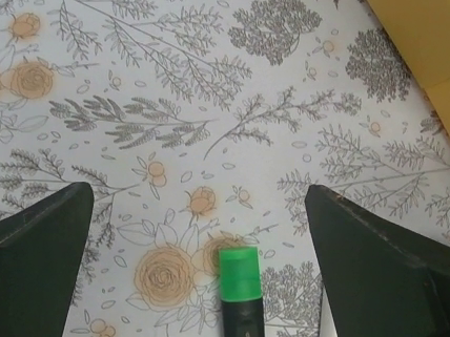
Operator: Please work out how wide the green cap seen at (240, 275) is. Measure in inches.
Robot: about 1.0 in
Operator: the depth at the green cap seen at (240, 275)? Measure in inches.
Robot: about 10.4 in
